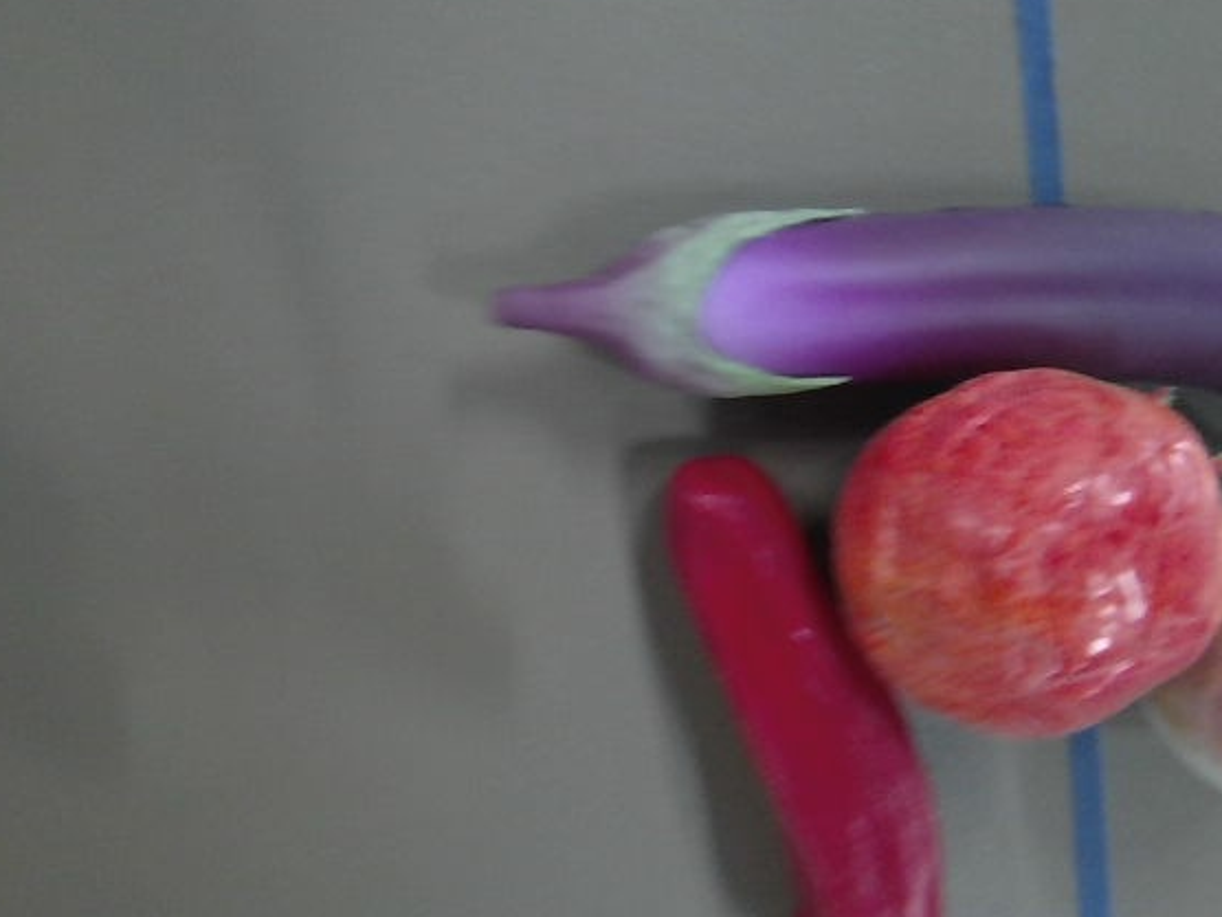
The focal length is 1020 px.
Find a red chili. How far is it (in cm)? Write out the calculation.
Location: (825, 731)
Edges: (753, 762), (903, 716)
Span in pixels = √((903 - 753)² + (762 - 716)²) = 157 px
Real span ≈ 3.6 cm
Distance = focal length × real span / span in pixels = 1020 × 3.6 / 157 = 23.4 cm
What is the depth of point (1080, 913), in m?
0.29
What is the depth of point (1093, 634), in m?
0.20
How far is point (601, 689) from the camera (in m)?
0.25
